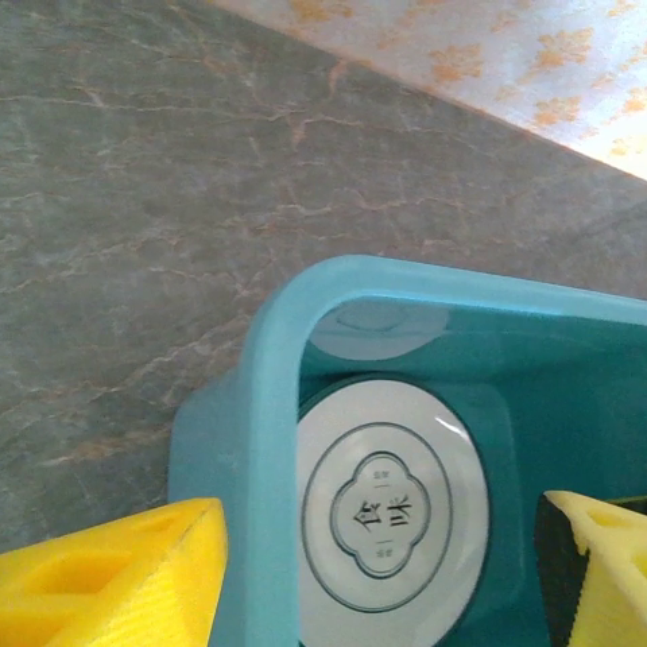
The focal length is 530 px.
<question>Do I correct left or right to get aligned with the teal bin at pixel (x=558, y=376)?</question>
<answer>right</answer>
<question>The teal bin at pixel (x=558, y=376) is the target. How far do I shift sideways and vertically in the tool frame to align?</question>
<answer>139 millimeters to the right / 145 millimeters down</answer>
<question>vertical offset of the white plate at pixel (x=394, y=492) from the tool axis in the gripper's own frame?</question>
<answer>183 millimeters down</answer>
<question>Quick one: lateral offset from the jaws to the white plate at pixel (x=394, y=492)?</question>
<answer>10 millimeters to the right</answer>
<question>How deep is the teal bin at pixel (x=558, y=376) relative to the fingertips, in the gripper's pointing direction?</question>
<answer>288 millimeters</answer>
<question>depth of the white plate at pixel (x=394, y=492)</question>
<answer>354 millimeters</answer>
